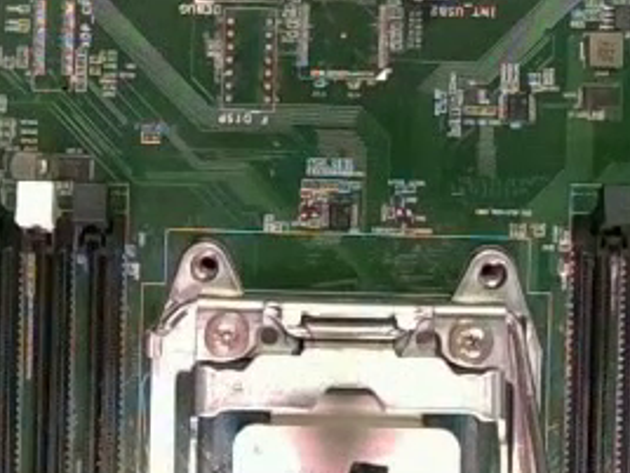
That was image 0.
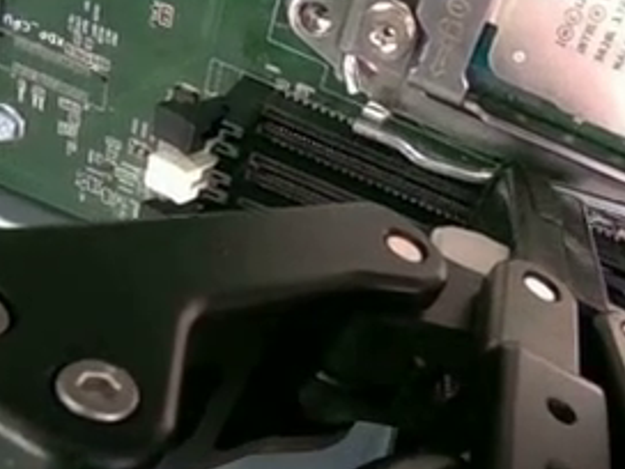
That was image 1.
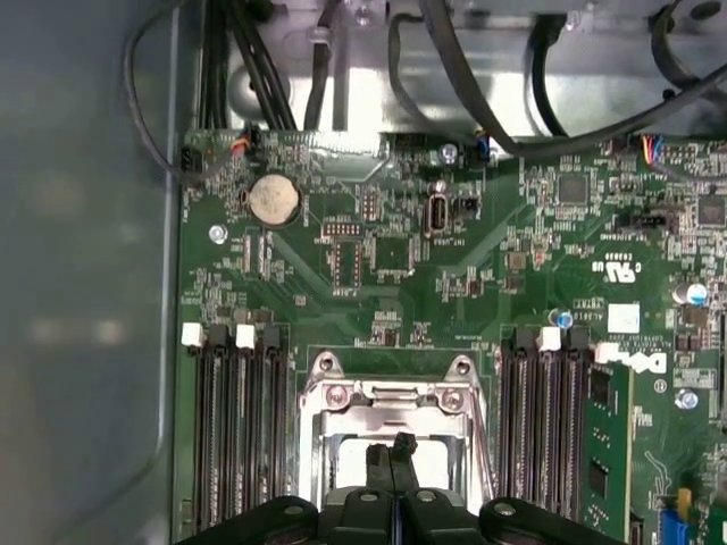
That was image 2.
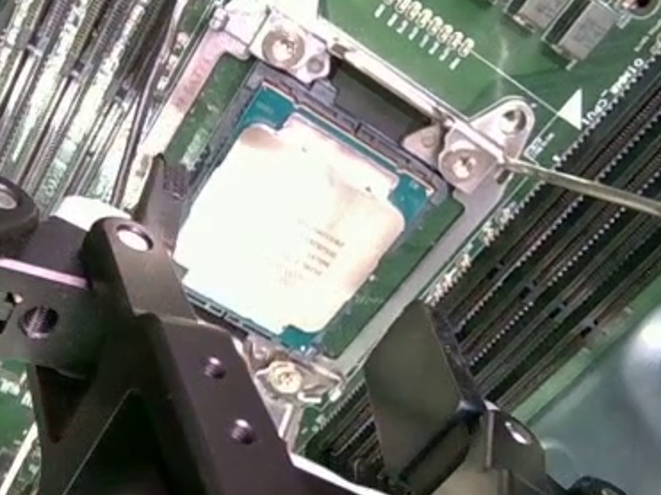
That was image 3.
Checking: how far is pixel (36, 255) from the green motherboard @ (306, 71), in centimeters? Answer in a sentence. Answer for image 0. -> The distance from pixel (36, 255) to the green motherboard @ (306, 71) is 6.4cm.
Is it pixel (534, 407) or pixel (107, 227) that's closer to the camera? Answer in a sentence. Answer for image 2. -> Of pixel (534, 407) and pixel (107, 227), nearest the camera position is pixel (107, 227).
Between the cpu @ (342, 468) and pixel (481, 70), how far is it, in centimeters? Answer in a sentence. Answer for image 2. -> Measured point to point, pixel (481, 70) and the cpu @ (342, 468) are 18.2cm apart.
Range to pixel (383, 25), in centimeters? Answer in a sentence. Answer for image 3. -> As far as I can tell, pixel (383, 25) is 15.4cm from the camera.
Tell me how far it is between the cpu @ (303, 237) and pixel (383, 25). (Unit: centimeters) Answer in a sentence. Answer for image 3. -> The segment joining the cpu @ (303, 237) and pixel (383, 25) has a length of 4.8cm.
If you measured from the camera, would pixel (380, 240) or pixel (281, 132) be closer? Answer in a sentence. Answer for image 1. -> Comparing pixel (380, 240) and pixel (281, 132), the smaller distance from the camera belongs to pixel (380, 240).
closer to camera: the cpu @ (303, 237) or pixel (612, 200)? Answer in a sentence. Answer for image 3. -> The nearer to the camera, of the cpu @ (303, 237) and pixel (612, 200), is pixel (612, 200).
